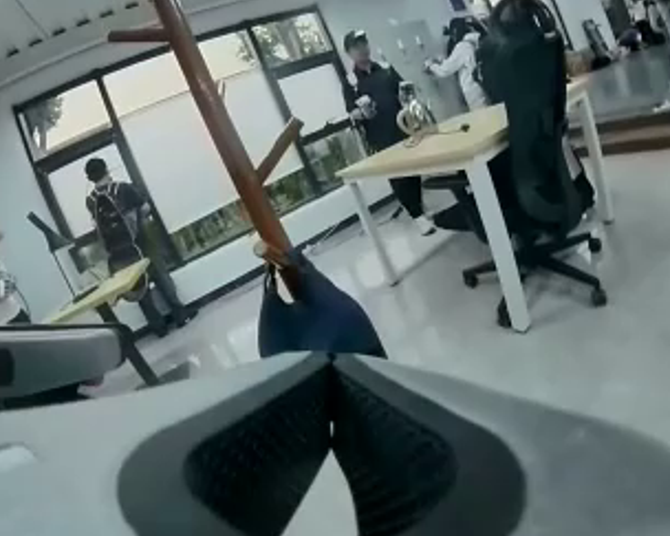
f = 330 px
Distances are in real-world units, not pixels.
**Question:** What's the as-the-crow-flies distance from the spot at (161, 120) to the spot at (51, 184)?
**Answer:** 1.3 m

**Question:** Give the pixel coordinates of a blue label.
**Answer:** not in the image

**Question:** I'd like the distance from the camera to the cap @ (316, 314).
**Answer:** 0.4 m

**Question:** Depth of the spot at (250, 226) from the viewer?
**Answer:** 3.5 m

